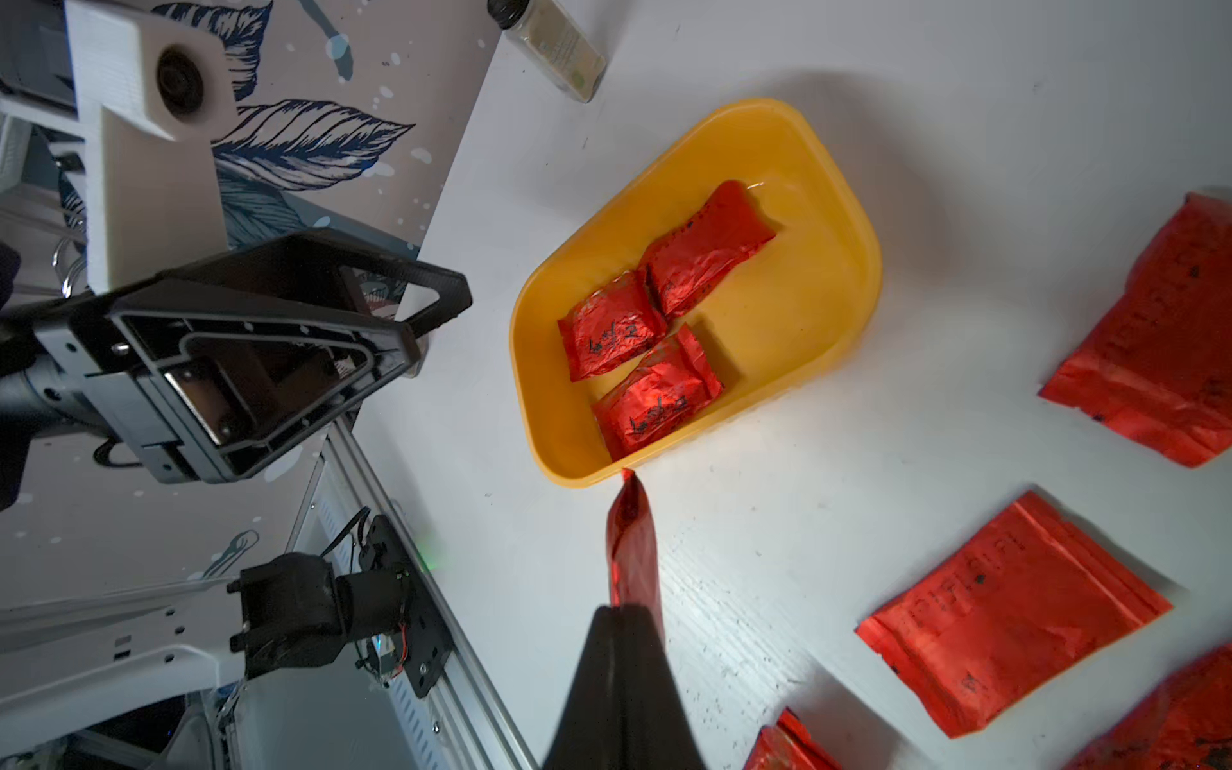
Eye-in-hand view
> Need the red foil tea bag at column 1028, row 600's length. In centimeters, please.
about 10.1 centimeters
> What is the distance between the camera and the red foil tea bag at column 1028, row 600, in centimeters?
about 19.1 centimeters
